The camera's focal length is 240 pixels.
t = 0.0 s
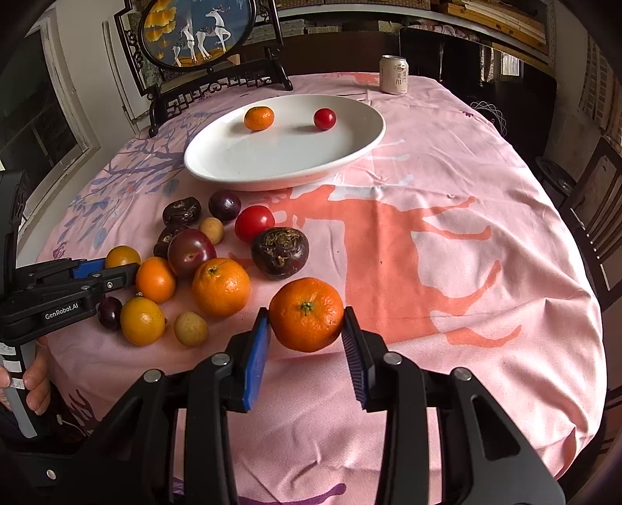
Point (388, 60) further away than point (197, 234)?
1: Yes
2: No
1
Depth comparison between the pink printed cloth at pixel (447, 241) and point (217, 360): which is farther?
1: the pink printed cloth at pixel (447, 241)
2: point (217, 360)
1
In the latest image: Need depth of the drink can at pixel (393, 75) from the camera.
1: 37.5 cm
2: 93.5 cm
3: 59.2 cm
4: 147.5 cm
1
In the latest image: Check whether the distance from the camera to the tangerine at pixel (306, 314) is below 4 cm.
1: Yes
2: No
2
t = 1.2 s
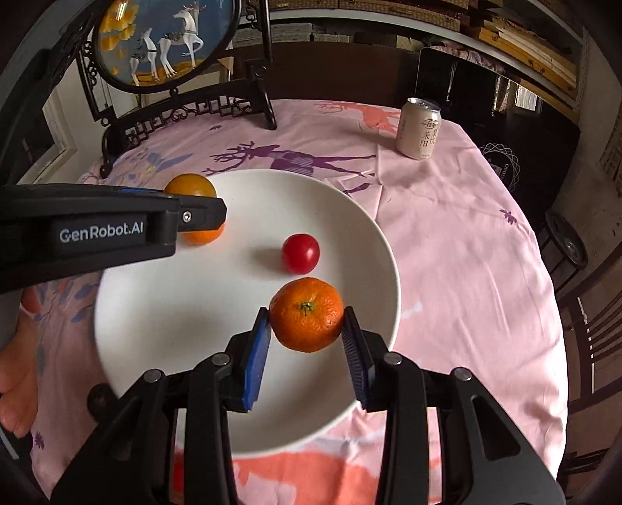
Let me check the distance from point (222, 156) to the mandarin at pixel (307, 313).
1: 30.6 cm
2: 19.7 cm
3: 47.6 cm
1
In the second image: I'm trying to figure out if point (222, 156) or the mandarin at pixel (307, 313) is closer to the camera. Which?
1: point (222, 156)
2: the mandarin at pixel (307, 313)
2
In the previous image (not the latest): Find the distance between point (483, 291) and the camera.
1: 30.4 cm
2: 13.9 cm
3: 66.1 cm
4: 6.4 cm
2
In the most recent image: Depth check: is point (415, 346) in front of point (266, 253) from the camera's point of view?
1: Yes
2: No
1
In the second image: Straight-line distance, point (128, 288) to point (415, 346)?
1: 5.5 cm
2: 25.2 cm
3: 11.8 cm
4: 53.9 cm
2
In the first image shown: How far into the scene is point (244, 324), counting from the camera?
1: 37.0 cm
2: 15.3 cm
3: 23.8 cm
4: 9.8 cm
2
